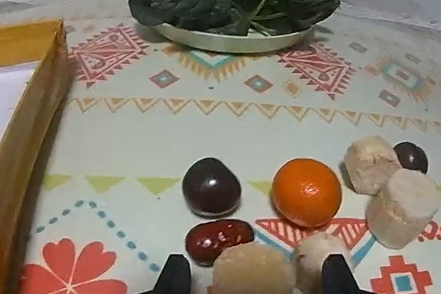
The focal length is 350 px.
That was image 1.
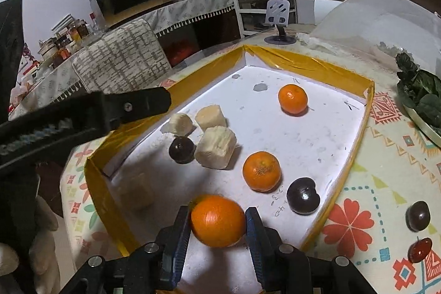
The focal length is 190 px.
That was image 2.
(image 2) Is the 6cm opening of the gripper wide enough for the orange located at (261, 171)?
Yep
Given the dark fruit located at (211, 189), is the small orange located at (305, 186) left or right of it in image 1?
right
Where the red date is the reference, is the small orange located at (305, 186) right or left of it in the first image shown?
right
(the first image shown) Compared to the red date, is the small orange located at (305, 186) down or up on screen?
up
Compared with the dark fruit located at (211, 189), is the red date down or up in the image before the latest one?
down
